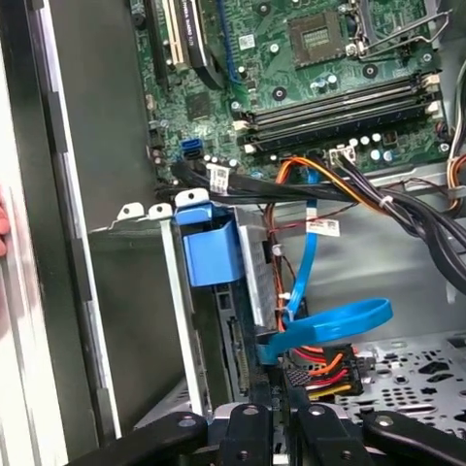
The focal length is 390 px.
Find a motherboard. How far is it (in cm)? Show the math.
Pixel: (255, 83)
Opposite edges: (145, 92), (439, 92)
Size in pixels = 439 - 145 = 294 px
Physical size ~ 24.7 cm
Distance = focal length * physical size / size in pixels = 390 * 24.7 / 294 = 32.8 cm
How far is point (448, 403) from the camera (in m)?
0.218
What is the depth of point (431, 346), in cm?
31.4
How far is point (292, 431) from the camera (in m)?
0.116
